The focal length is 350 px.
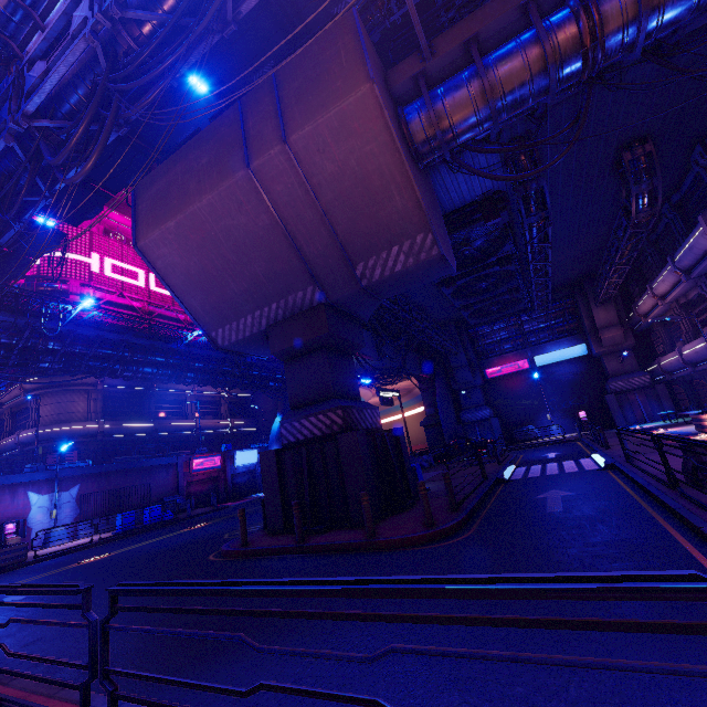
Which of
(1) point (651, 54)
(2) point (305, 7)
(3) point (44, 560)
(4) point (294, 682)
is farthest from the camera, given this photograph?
(3) point (44, 560)

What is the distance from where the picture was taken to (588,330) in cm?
3133

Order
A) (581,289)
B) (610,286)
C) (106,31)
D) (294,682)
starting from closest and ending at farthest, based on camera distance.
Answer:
(294,682) → (106,31) → (610,286) → (581,289)

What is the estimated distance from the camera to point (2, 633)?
7500 millimetres

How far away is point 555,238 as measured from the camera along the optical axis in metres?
22.6

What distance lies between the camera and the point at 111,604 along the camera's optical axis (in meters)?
3.48

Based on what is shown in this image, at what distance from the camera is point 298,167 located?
10359 millimetres

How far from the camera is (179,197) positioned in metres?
12.3

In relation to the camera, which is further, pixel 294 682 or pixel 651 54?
pixel 651 54

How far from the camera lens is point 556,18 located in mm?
8945

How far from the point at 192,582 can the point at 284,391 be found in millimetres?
39018

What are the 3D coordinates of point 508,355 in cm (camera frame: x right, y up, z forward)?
(1590, -17, 3622)

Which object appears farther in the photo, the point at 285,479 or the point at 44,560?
the point at 44,560

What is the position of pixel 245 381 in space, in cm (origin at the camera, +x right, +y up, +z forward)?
(-1077, -282, 3534)

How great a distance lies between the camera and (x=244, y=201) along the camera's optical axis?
1134 cm

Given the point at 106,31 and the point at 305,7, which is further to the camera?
the point at 305,7

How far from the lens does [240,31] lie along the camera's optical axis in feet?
47.0

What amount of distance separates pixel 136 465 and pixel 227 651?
2867 cm

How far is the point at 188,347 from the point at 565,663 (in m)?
29.7

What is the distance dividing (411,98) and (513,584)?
13.2 metres

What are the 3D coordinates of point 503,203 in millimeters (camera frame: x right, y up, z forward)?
(6973, 6973, 16469)

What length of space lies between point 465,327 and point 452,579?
36.2 m

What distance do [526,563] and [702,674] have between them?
16.3 feet
